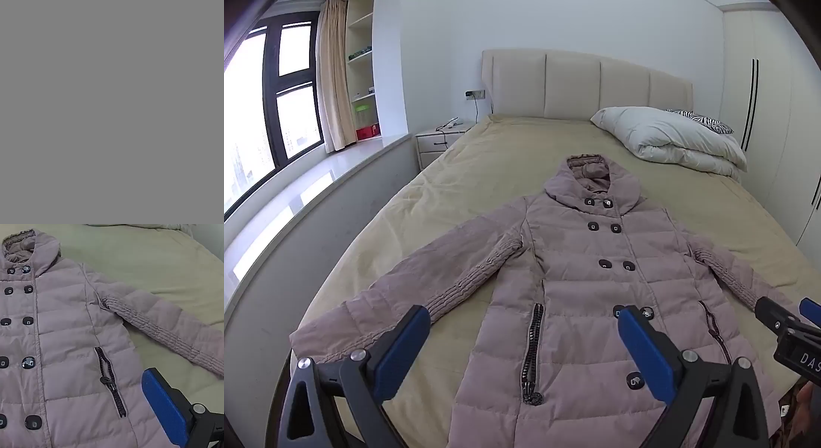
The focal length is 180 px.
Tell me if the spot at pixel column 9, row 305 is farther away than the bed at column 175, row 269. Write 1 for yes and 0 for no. 0
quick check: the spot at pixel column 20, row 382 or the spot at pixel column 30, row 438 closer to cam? spot at pixel column 30, row 438
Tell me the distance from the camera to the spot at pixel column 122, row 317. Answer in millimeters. 461
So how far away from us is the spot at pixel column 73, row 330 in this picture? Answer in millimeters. 402
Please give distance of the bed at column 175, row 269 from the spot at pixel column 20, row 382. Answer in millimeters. 747
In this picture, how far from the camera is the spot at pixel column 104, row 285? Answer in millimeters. 511
